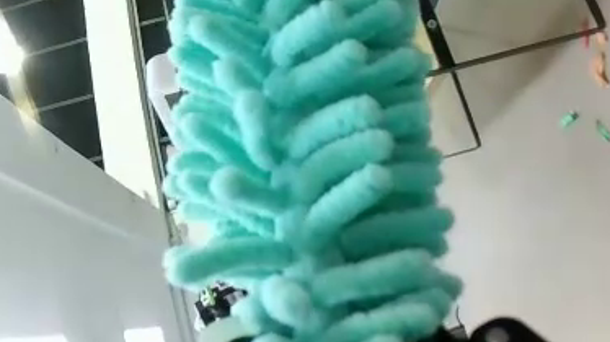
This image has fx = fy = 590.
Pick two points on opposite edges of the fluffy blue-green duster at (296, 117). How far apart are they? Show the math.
Real size ≈ 5.1 cm
Edge pixels: (175, 132), (424, 102)
Apparent size = √((424 - 175)² + (132 - 102)²) = 251 px
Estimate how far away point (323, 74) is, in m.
0.109
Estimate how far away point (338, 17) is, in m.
0.111
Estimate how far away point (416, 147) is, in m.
0.114
